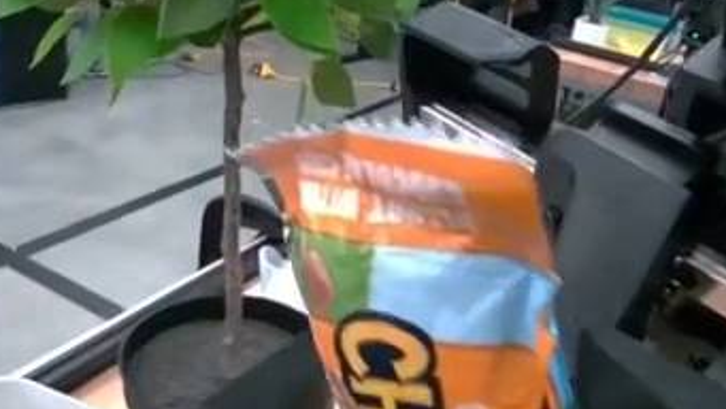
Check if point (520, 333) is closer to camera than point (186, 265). Yes.
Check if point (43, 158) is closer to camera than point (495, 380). No.
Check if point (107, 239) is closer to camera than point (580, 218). No.
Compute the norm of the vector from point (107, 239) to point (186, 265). 0.29 m.
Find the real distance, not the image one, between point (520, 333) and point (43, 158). 3.04 m.
